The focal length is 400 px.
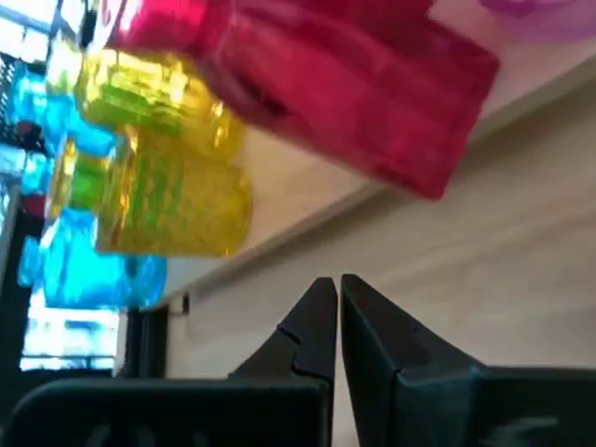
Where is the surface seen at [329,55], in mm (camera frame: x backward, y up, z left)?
(-120, 50, -9)

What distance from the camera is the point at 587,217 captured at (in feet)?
0.473

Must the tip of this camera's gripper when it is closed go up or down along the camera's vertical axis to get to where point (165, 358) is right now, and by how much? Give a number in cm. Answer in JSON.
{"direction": "down", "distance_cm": 12.2}

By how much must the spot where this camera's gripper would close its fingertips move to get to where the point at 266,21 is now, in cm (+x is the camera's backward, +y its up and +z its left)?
(-0.5, 7.6, 2.0)

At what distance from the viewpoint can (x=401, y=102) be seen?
0.130 m

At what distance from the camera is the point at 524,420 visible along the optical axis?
3.6 cm

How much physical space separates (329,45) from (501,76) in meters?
0.060

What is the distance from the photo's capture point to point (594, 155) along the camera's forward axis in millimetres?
146

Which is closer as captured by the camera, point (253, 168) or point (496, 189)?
point (496, 189)

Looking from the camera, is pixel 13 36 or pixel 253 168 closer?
pixel 253 168

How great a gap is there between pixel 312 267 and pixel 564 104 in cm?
15.9

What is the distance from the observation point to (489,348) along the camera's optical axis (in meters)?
0.163

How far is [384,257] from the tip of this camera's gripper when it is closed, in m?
0.112

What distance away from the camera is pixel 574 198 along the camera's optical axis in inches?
5.86

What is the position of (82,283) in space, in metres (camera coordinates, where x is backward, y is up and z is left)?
(-0.297, -0.045, 0.160)

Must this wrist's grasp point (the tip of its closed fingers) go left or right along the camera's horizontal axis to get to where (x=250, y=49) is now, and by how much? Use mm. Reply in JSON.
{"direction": "left", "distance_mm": 25}

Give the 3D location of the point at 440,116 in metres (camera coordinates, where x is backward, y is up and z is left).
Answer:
(-0.134, 0.036, -0.047)

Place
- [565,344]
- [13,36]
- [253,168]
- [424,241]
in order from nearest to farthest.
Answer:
[565,344] < [424,241] < [253,168] < [13,36]

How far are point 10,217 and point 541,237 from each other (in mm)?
879

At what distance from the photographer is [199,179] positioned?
0.222m

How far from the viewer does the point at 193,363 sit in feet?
1.214

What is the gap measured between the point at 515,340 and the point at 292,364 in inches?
5.14

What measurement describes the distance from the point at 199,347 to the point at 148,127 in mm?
213

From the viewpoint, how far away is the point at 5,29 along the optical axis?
271.3cm

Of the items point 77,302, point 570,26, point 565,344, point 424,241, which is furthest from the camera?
point 77,302

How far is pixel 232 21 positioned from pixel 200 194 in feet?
0.393

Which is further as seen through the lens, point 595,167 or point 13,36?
point 13,36
